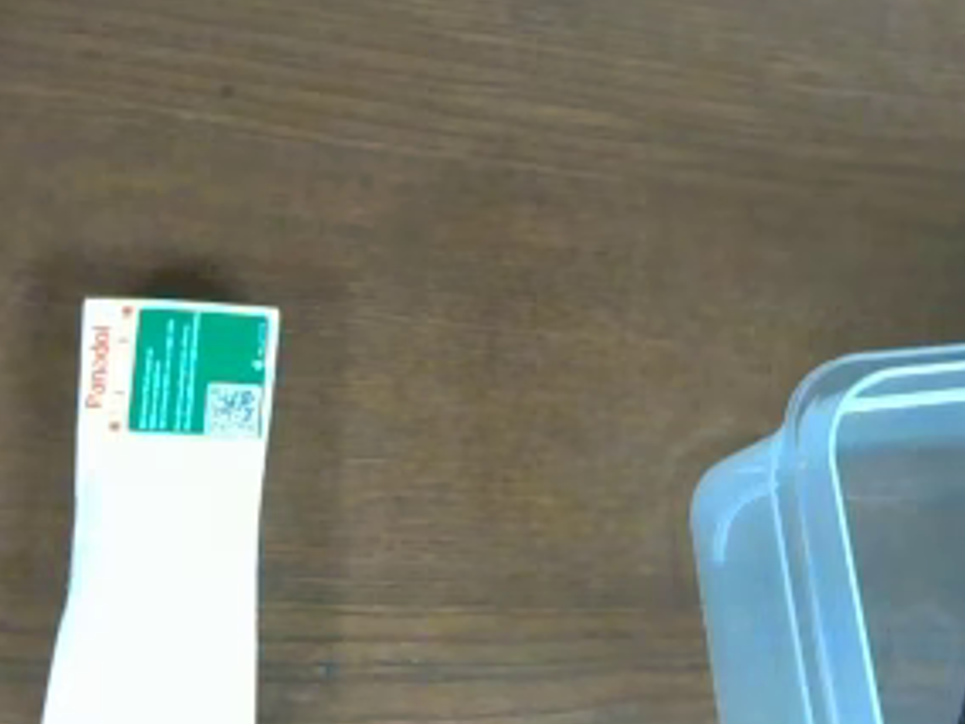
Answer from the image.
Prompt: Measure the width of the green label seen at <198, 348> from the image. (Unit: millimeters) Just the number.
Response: 33

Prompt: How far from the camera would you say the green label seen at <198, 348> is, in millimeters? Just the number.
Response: 287

